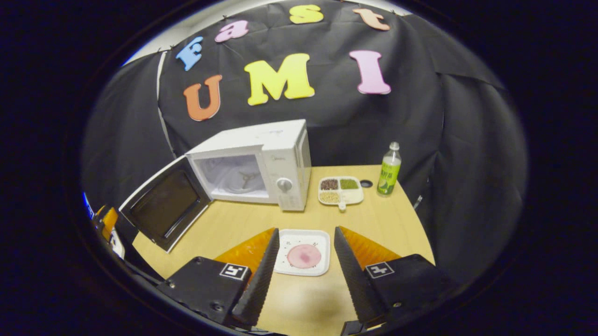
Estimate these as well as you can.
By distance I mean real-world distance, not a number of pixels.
- Length of the straight line joining pixel <197, 209> and pixel <245, 255>?
- 545 mm.
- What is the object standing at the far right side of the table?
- It is a clear bottle with a green label or green contents.
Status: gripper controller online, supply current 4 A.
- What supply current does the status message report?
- The reported supply current is 4 A.
- What's the distance to pixel <375, 140> from the camera position?
- 716 mm.
- how far apart pixel <230, 134> and the white square plate located at <303, 269>
- 626 mm.
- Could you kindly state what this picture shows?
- The picture shows a wide-angle view of a gripper in front of a table with an open white microwave, dishes and a bottle, set against a black curtain with colourful letters.
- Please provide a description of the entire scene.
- A light wooden table holds a white microwave with its door open, a bottle, a divided tray containing food-like items, and a white dish with something pink on it. Behind the table hangs a black curtain decorated with colourful letters. The two jaws of a gripper extend into the view from the bottom of the picture.
